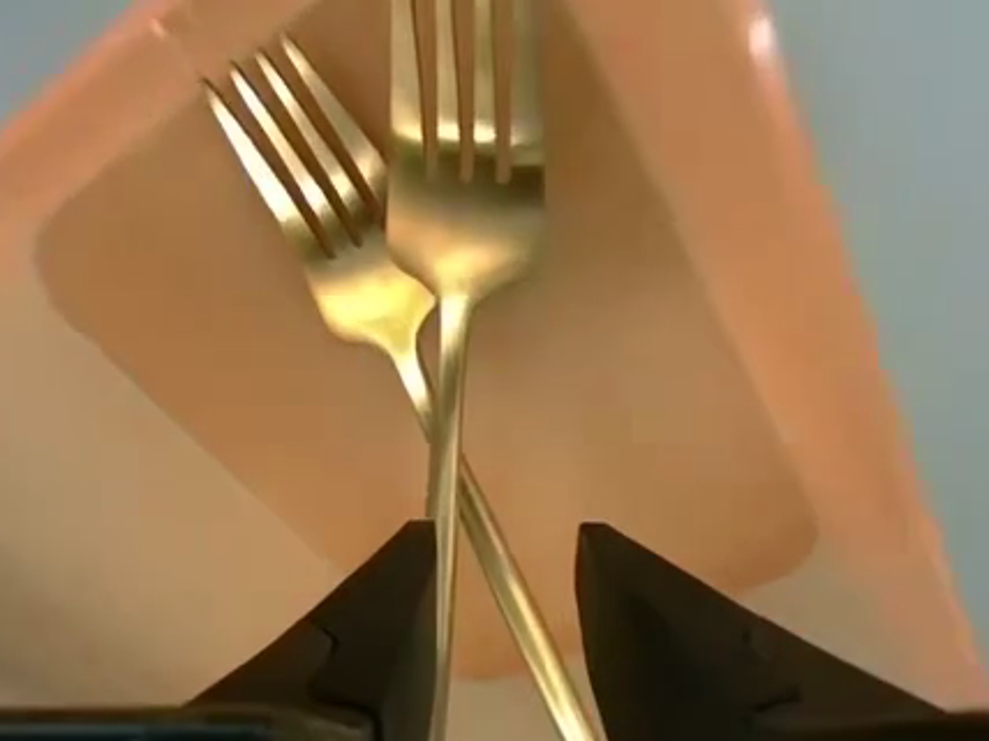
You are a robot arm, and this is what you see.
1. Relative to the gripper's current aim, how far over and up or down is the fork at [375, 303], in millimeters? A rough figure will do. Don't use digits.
Left twenty-one millimetres / up thirty millimetres.
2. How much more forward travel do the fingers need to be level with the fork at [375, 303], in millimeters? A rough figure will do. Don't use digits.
Thirty-two millimetres.
